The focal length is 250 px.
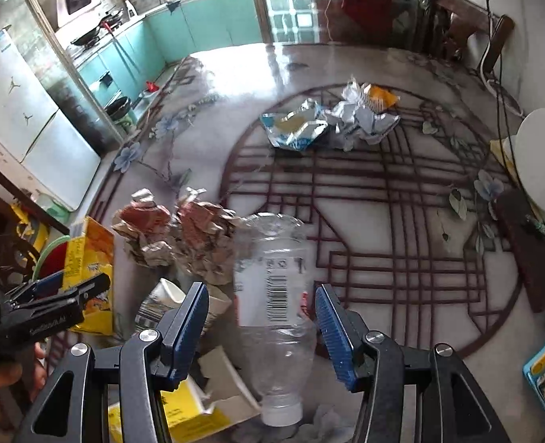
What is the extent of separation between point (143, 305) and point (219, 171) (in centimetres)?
19.2

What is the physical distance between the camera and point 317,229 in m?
0.252

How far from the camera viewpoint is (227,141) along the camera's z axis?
336 millimetres

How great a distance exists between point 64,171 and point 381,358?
6.290ft

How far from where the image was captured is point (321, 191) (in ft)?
0.897

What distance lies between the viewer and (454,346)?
170 mm

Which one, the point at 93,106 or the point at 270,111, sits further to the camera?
the point at 93,106

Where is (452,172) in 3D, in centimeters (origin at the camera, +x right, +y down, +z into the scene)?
(24.2, -6.5, 26.2)

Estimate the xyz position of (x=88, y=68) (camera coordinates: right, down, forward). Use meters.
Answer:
(-1.406, -1.208, 1.235)

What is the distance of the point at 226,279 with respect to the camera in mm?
227

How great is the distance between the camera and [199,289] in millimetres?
107

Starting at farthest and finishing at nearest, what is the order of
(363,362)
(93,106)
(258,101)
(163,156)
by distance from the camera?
(93,106) > (258,101) > (163,156) > (363,362)

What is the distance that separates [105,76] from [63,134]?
66.5 centimetres

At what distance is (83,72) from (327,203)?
2076 millimetres

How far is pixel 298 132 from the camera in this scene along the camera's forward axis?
30.8 centimetres

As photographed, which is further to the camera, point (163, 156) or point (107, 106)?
point (107, 106)

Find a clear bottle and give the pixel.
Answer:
[276, 307]

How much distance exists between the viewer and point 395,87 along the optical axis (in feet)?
1.180
